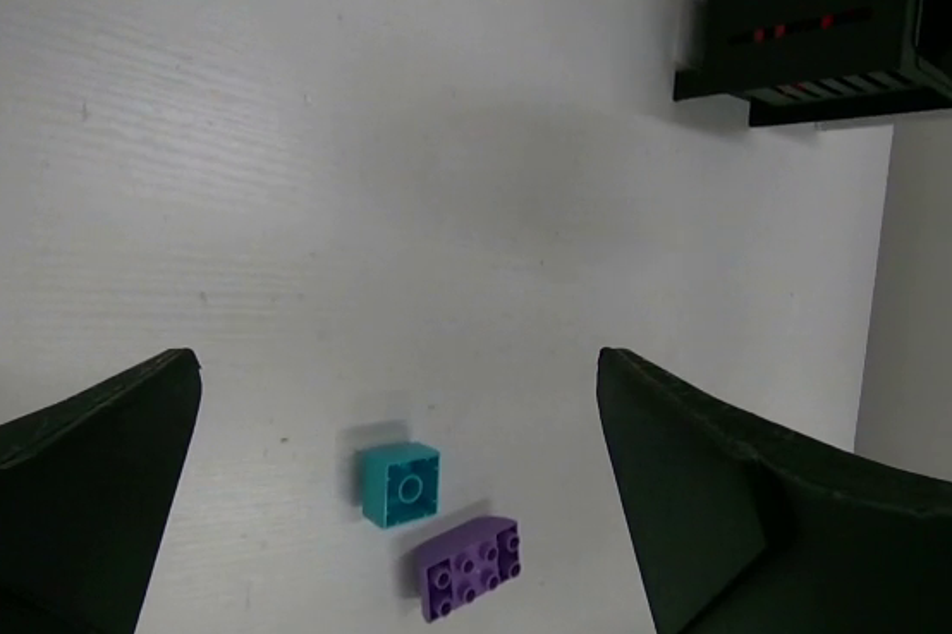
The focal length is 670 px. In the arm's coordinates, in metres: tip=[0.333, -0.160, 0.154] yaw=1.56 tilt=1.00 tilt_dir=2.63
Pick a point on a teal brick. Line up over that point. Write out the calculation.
Teal brick: pixel (401, 473)
Spot straight below the gripper: (188, 314)
Offset right in the image ≈ 0.091 m
Offset up in the image ≈ -0.079 m
Image right, in the arm's axes = (cos(yaw), sin(yaw)) = (cos(1.56), sin(1.56)) = (0.011, 1.000)
Image up, in the arm's axes = (-sin(yaw), cos(yaw)) = (-1.000, 0.011)
Move = offset right × image right + offset up × image up = 0.091 × (0.011, 1.000) + (-0.079) × (-1.000, 0.011) = (0.080, 0.090) m
New position = tip + move = (0.333, -0.160) + (0.080, 0.090) = (0.413, -0.070) m
Length of the move = √(0.080² + 0.090²) = 0.120 m
Lined up already (within 0.02 m)? 0.120 ≥ 0.02, so no
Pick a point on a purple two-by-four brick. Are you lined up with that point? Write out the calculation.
Purple two-by-four brick: pixel (466, 562)
Spot straight below the gripper: (188, 314)
Offset right in the image ≈ 0.129 m
Offset up in the image ≈ -0.132 m
Image right, in the arm's axes = (cos(yaw), sin(yaw)) = (cos(1.56), sin(1.56)) = (0.011, 1.000)
Image up, in the arm's axes = (-sin(yaw), cos(yaw)) = (-1.000, 0.011)
Move = offset right × image right + offset up × image up = 0.129 × (0.011, 1.000) + (-0.132) × (-1.000, 0.011) = (0.133, 0.128) m
New position = tip + move = (0.333, -0.160) + (0.133, 0.128) = (0.466, -0.032) m
Length of the move = √(0.133² + 0.128²) = 0.185 m
Lined up (within 0.02 m)? 0.185 ≥ 0.02, so no
